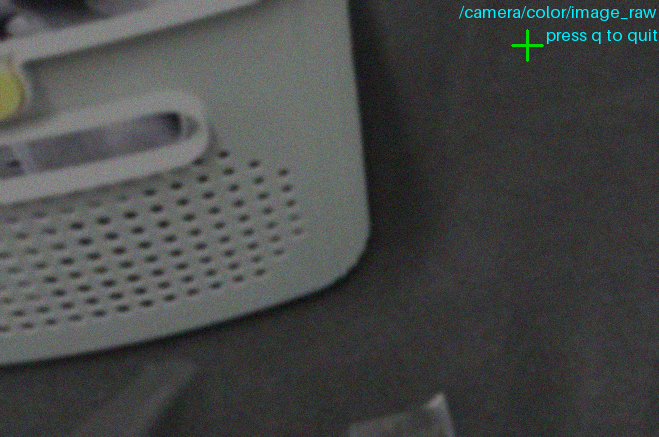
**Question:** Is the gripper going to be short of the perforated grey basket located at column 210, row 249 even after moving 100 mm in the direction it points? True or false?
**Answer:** true

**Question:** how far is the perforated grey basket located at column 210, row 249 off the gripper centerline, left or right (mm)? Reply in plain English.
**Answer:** That's 87 mm left.

